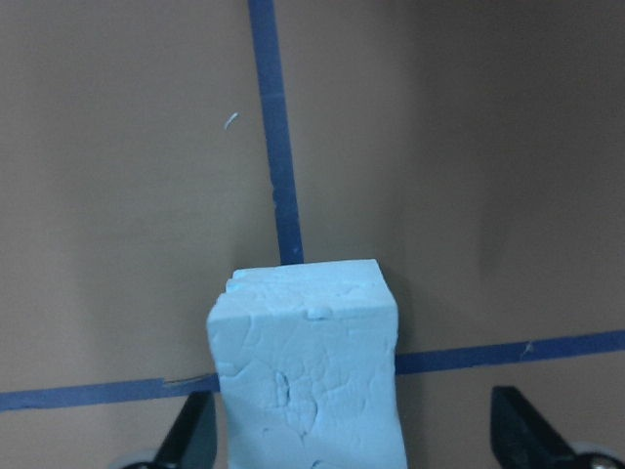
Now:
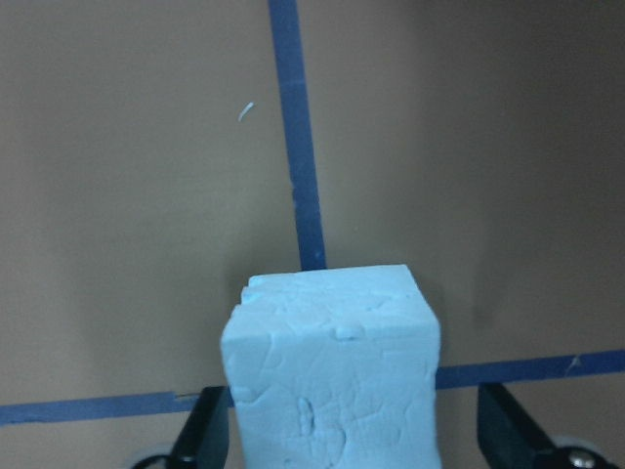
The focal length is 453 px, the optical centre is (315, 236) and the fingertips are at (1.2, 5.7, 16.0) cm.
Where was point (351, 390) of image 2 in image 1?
[321, 364]
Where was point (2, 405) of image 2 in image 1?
[1, 393]
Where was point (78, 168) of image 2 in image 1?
[77, 170]
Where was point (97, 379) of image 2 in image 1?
[91, 367]
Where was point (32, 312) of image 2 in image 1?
[31, 304]
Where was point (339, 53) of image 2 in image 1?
[314, 70]
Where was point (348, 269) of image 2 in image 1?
[323, 263]
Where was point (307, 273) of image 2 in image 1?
[286, 266]
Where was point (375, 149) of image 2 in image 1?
[347, 156]
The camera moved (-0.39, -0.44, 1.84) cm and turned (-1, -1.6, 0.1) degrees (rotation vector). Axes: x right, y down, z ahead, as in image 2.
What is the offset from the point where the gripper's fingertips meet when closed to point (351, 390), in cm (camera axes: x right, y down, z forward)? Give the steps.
Match in image 1: (321, 364)
Lens distortion: small
With the camera's turn undone = (321, 364) rotated by (1, 1.6, -0.1) degrees = (334, 356)
Shift in y = 356 - 390 = -34 px
Pixels from centre = 356 - 236 = 120 px
Depth = (focal length × move down - pixels from centre × move ahead) / shift = (453 × (-0.44) - 120 × 1.84) / (-34) = (-199.32 - 220.8) / (-34) = -420.12 / (-34) = 12.4 cm
Right of the camera = (x - centre x) × depth / focal length = (351 - 315) × 12.4 / 453 = 1.0 cm
Down from the camera = (y - centre y) × depth / focal length = (390 - 236) × 12.4 / 453 = 4.2 cm
Offset = (right, down, depth) - fingertips = (1.0, 4.2, 12.4) - (1.2, 5.7, 16.0) = (-0.2, -1.5, -3.6) cm
Would the fingertips close on that exact spot? no
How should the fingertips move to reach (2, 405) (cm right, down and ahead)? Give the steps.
Match in image 1: (1, 393)
Lens distortion: small
With the camera's turn undone = (1, 393) rotated by (1, 1.6, -0.1) degrees = (21, 382)
Shift in y = 382 - 405 = -23 px
Pixels from centre = 382 - 236 = 146 px
Depth = (focal length × move down - pixels from centre × move ahead) / shift = (453 × (-0.44) - 146 × 1.84) / (-23) = (-199.32 - 268.64) / (-23) = -467.96 / (-23) = 20.3 cm
Right of the camera = (x - centre x) × depth / focal length = (2 - 315) × 20.3 / 453 = -14.0 cm
Down from the camera = (y - centre y) × depth / focal length = (405 - 236) × 20.3 / 453 = 7.6 cm
Offset = (right, down, depth) - fingertips = (-14.0, 7.6, 20.3) - (1.2, 5.7, 16.0) = (-15.2, 1.9, 4.3) cm
Would the fingertips close on that exact spot? no
